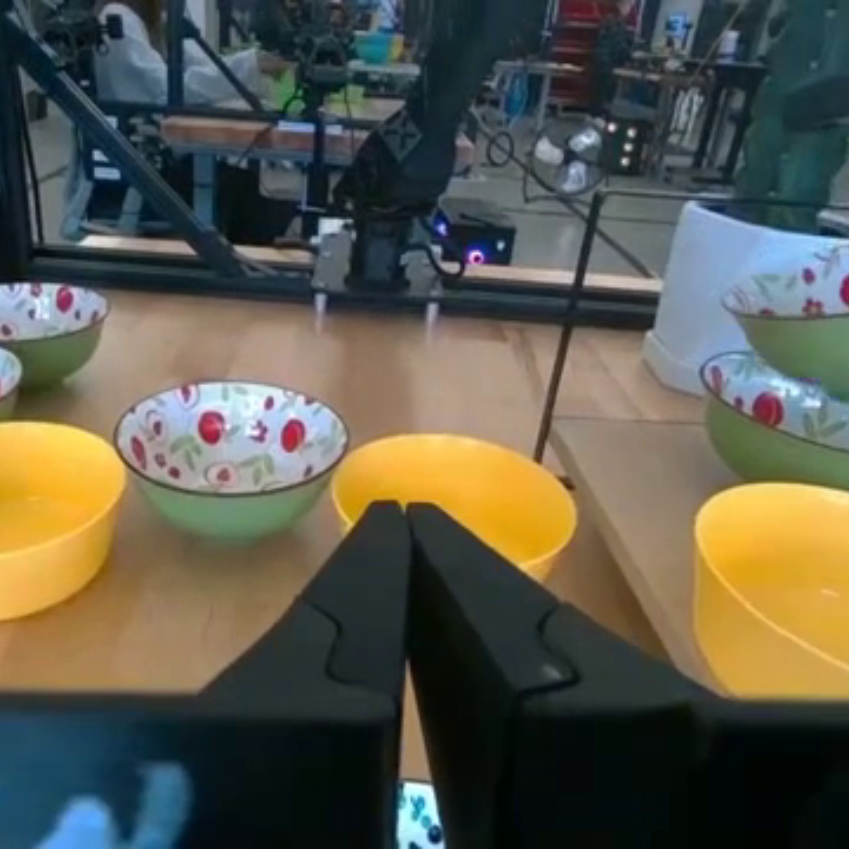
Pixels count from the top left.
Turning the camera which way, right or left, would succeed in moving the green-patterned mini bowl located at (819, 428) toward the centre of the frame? Right.
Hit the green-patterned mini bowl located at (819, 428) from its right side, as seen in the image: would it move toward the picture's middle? Yes.
